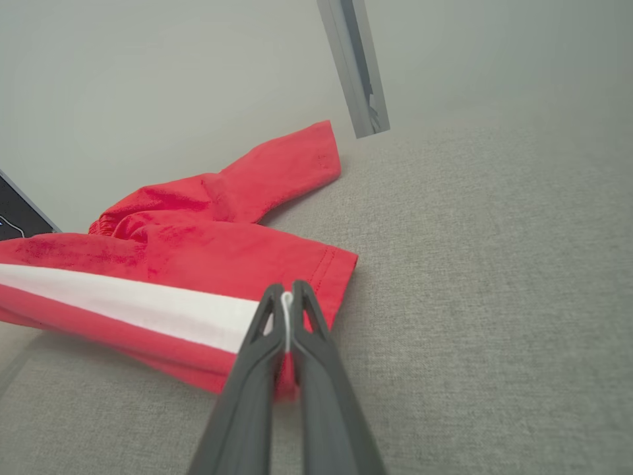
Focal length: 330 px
Question: distance from the point at (x=446, y=200) to the point at (x=74, y=157), in inches?
Answer: 36.7

Question: distance from the point at (x=514, y=171) to the point at (x=271, y=356), in inches?
Answer: 8.7

Question: distance from the point at (x=546, y=75) to the point at (x=234, y=421), in inches?
Answer: 28.5

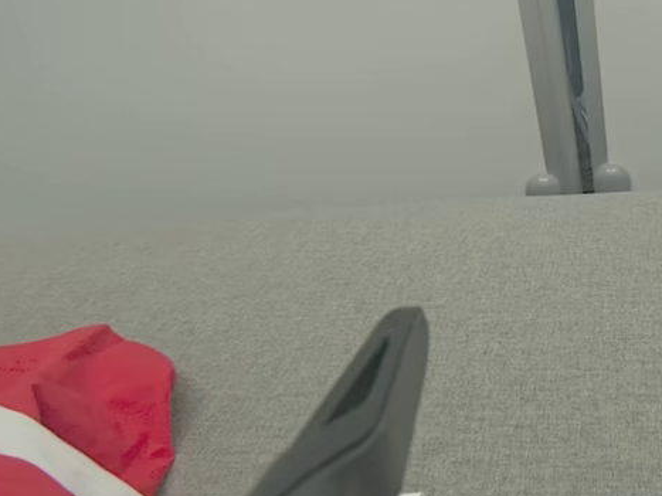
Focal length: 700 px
Question: distance from the point at (x=607, y=89) to the point at (x=125, y=383), in inches?
Answer: 20.9

Question: distance from the point at (x=357, y=294) to the point at (x=51, y=387), in inches?
Answer: 5.3

Question: distance from the point at (x=598, y=286) to the point at (x=386, y=89), in inches?
Answer: 18.3

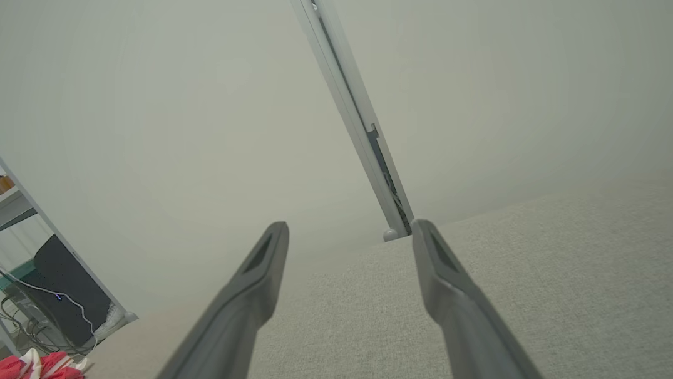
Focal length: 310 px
Question: distance from the point at (x=129, y=174) to the point at (x=362, y=285), in inches?
Answer: 30.1

Question: distance from the point at (x=252, y=96) to the point at (x=648, y=342), in inches?
Answer: 29.1

Question: distance from the point at (x=631, y=193) to the point at (x=360, y=109), in inches?
Answer: 19.6

